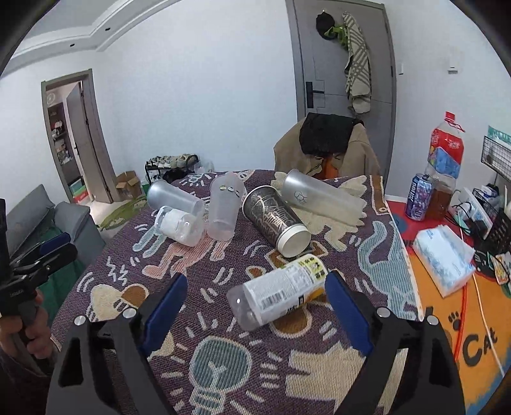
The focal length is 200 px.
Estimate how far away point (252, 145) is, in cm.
178.6
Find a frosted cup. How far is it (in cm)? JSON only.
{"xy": [224, 207], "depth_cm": 40.3}
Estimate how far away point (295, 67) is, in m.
1.25
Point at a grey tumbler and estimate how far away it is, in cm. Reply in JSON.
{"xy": [174, 196], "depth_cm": 45.4}
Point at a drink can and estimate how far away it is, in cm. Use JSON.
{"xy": [418, 196], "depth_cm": 35.6}
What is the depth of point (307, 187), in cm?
43.5
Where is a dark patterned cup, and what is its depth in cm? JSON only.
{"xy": [276, 219], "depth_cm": 33.7}
